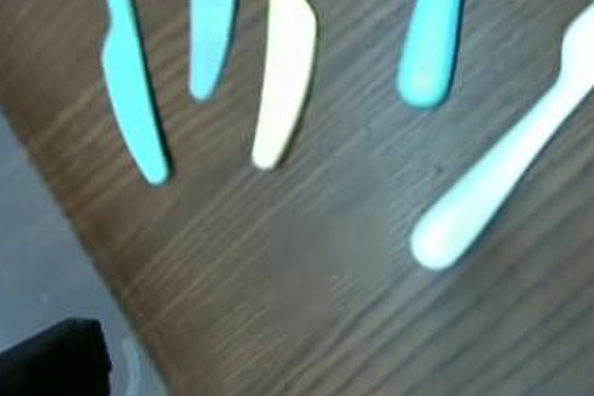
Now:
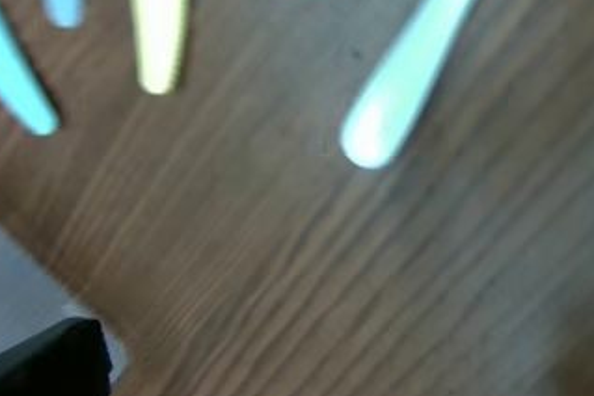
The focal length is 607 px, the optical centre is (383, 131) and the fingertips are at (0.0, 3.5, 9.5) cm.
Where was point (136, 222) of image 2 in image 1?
[210, 276]
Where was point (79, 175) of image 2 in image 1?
[171, 224]
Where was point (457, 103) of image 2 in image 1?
[517, 225]
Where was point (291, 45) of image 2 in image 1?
[384, 150]
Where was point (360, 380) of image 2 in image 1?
out of view
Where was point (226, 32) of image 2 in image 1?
[330, 129]
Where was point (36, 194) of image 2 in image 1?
[129, 233]
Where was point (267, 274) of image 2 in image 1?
[315, 349]
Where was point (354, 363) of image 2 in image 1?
out of view
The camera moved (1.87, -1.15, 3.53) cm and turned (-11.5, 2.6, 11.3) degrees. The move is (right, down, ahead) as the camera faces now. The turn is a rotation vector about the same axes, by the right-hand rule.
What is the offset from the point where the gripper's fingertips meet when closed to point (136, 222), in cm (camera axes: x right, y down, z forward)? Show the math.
Same point in image 1: (210, 276)
Lens distortion: small
Without the rotation = (210, 276) rotated by (11.5, -2.6, -11.3) degrees = (206, 186)
Disparity in x = 206 - 136 = 70 px
Pixels from centre = 206 - 383 = -177 px
Depth = (focal length * move right - pixels from centre * move ahead) / disparity = (607 * 1.87 - (-177) * 3.53) / 70 = (1135.09 - (-624.81)) / 70 = 1759.9 / 70 = 25.1 cm
Right of the camera = (x - centre x) * depth / focal length = (136 - 383) * 25.1 / 607 = -10.2 cm
Down from the camera = (y - centre y) * depth / focal length = (222 - 131) * 25.1 / 607 = 3.8 cm
Offset = (right, down, depth) - fingertips = (-10.2, 3.8, 25.1) - (0.0, 3.5, 9.5) = (-10.2, 0.3, 15.6) cm
Between the fingers? no
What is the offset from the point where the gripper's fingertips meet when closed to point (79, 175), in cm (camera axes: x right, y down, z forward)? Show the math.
Same point in image 1: (171, 224)
Lens distortion: small
Without the rotation = (171, 224) rotated by (11.5, -2.6, -11.3) degrees = (154, 145)
Disparity in x = 154 - 79 = 75 px
Pixels from centre = 154 - 383 = -229 px
Depth = (focal length * move right - pixels from centre * move ahead) / disparity = (607 * 1.87 - (-229) * 3.53) / 75 = (1135.09 - (-808.37)) / 75 = 1943.46 / 75 = 25.9 cm
Right of the camera ~ -13.1 cm
Down from the camera ~ 1.9 cm
Offset = (right, down, depth) - fingertips = (-13.1, 1.9, 25.9) - (0.0, 3.5, 9.5) = (-13.1, -1.6, 16.4) cm
Between the fingers? no
